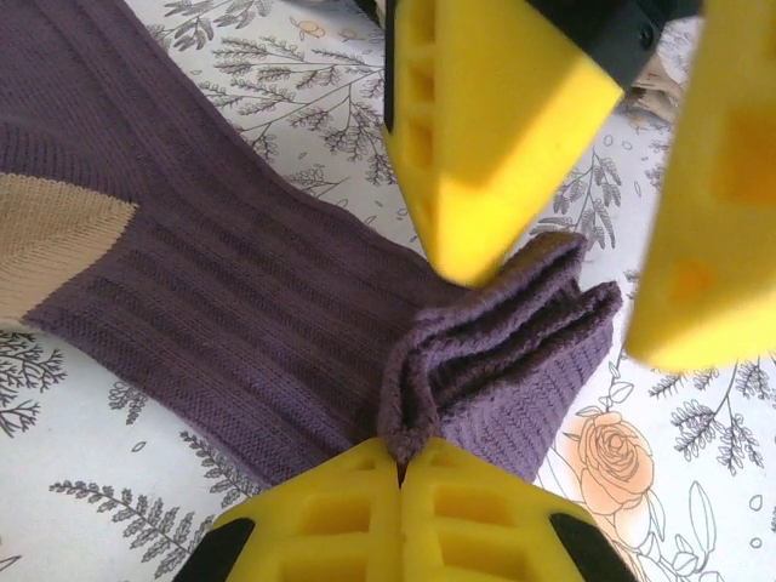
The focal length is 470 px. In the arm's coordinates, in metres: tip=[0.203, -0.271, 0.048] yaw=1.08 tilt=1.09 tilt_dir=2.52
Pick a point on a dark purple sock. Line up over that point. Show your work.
Dark purple sock: at (243, 303)
Going straight down, the gripper lands at: (401, 464)
Gap right in the image ≈ -0.039 m
Gap up in the image ≈ 0.046 m
Image right, in the arm's axes = (cos(yaw), sin(yaw)) = (cos(1.08), sin(1.08)) = (0.471, 0.882)
Image up, in the arm's axes = (-sin(yaw), cos(yaw)) = (-0.882, 0.471)
Move = gap right × image right + gap up × image up = -0.039 × (0.471, 0.882) + 0.046 × (-0.882, 0.471) = (-0.059, -0.013) m
Target = tip + move = (0.203, -0.271) + (-0.059, -0.013) = (0.144, -0.284) m
Length of the move = √((-0.059)² + (-0.013)²) = 0.060 m
Lined up to begin with (within 0.02 m)? 0.060 ≥ 0.02, so no
